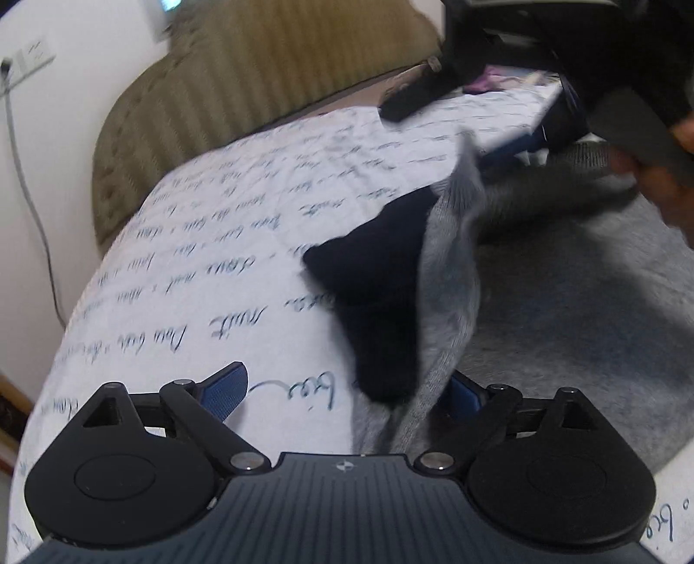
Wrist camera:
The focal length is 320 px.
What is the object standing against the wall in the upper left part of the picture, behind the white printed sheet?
It is a beige, padded headboard with a curved top edge.
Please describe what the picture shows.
The picture shows a grey and dark navy piece of fabric lying on a bed covered with a white sheet printed with handwriting-style lettering, with a black gripper in the foreground and another black device held by a hand at the upper right.
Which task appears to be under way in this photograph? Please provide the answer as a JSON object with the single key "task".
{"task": "handling or folding a grey and dark navy garment with grippers"}
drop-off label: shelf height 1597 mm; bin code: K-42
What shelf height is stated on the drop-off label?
1597 mm
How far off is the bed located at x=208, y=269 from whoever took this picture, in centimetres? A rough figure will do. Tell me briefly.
About 29 cm from the camera.
